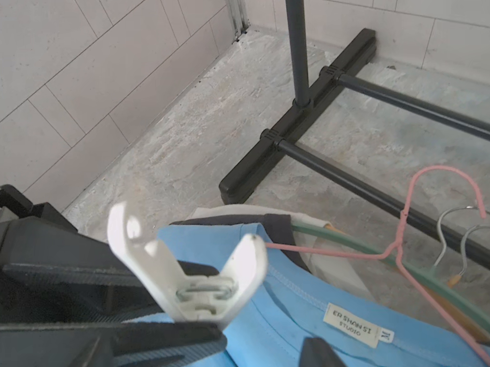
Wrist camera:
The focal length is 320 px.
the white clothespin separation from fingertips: 17 millimeters.
